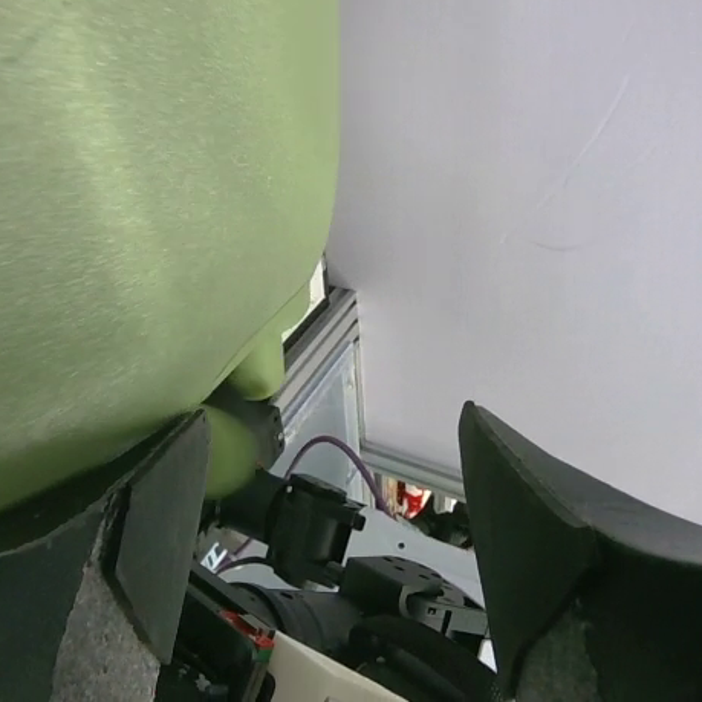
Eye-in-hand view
Question: how much left or right till im lined up with the luggage at 69,196
a. left by 3.6cm
b. right by 3.6cm
Answer: a.

